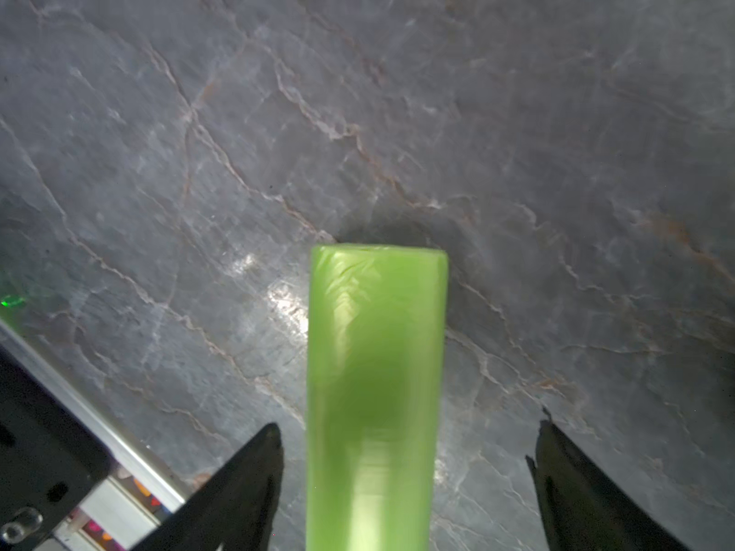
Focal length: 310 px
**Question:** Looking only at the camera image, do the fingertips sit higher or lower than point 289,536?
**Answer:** higher

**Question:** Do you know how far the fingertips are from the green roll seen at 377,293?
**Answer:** roughly 4.5 cm

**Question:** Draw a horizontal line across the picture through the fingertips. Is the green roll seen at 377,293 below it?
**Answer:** no

